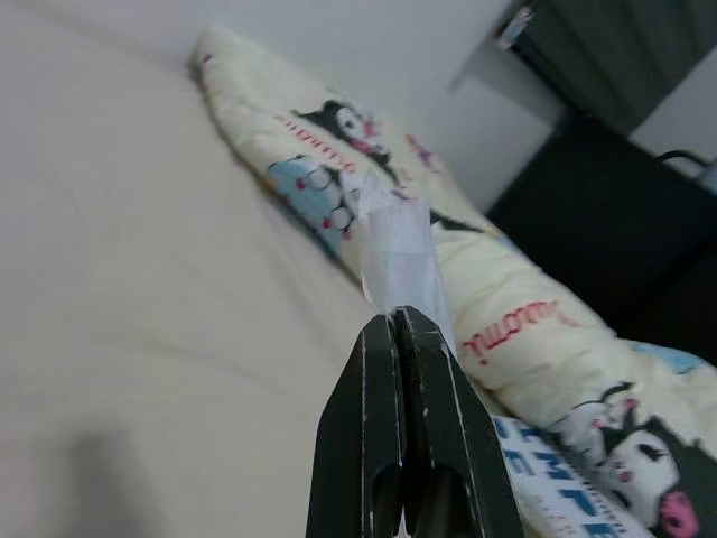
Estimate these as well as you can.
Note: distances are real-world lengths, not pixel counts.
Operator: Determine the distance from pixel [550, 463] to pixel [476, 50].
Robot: about 858 millimeters
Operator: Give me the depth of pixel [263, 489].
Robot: about 280 millimeters
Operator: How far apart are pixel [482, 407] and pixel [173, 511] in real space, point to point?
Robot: about 230 millimeters
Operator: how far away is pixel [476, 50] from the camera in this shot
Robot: about 987 millimeters
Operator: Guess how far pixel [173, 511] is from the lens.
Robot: about 240 millimeters
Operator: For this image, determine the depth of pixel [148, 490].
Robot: about 241 millimeters
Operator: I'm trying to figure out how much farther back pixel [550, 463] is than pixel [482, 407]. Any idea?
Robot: about 372 millimeters
